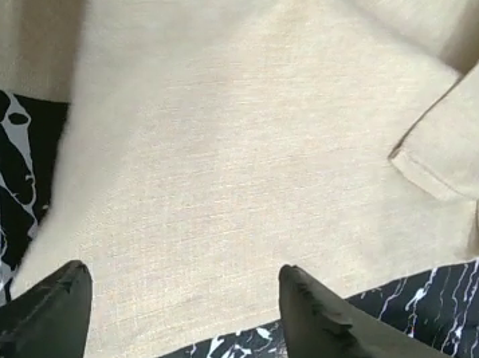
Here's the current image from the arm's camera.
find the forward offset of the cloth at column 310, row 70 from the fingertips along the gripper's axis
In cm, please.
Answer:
Around 14cm.
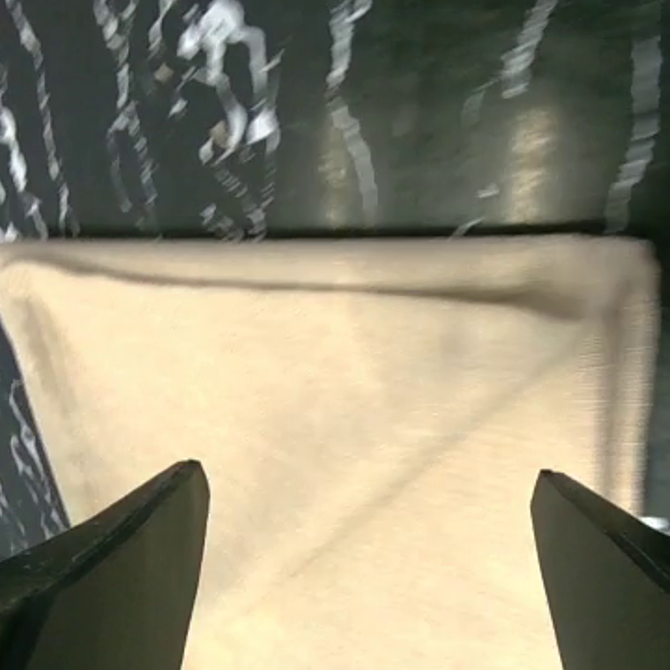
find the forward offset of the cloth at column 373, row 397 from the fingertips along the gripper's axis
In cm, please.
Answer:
Around 6cm.
